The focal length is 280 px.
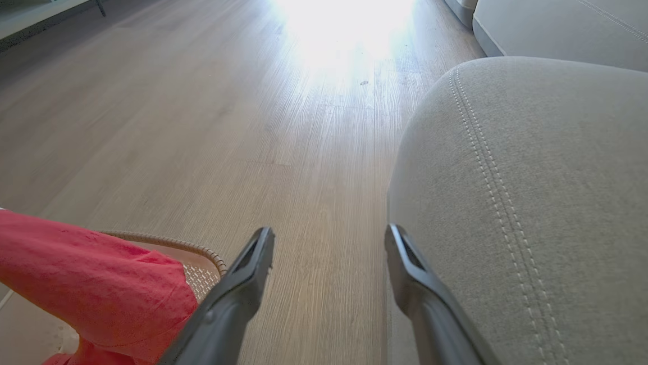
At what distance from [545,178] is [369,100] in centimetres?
76.6

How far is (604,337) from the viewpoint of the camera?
4.82 inches

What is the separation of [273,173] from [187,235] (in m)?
0.230

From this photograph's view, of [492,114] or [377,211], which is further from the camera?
[377,211]

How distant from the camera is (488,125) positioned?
0.252m

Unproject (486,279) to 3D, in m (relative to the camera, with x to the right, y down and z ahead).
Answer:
(0.109, 0.066, 0.184)

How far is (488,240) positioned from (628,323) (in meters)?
0.082

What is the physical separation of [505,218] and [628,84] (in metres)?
0.221

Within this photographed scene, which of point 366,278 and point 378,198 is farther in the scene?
point 378,198

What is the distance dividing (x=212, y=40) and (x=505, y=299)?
4.694 feet

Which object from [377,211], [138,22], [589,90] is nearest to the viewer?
[589,90]

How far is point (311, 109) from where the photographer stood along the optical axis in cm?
86.9

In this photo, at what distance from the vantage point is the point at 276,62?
1.094m

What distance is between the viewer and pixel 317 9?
160.6 centimetres

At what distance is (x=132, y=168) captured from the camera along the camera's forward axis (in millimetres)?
680

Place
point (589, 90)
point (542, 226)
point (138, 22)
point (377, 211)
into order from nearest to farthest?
point (542, 226), point (589, 90), point (377, 211), point (138, 22)

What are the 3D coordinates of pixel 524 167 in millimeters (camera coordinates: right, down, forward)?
(150, -11, 205)

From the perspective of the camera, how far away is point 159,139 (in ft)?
2.488

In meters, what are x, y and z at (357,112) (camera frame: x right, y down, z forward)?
(0.105, -0.215, 0.861)

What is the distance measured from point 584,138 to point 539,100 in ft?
0.197

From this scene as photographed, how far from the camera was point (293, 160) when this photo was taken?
70.3cm

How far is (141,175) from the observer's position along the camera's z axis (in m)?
0.663
